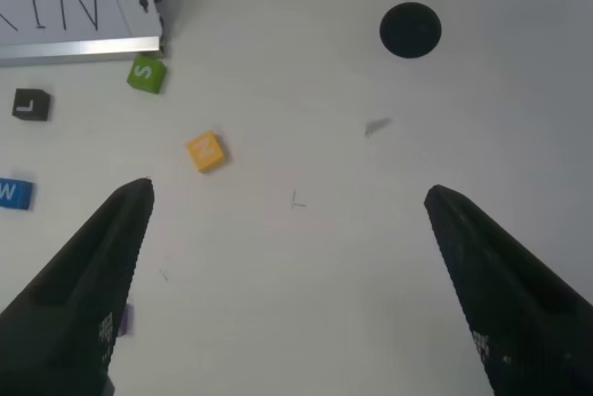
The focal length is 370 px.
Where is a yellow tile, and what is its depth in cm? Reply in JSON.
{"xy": [206, 149], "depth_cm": 35.5}
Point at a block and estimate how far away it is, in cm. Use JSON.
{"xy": [13, 190], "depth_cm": 37.0}
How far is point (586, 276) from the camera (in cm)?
32.3
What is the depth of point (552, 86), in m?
0.345
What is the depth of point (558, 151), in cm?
33.8
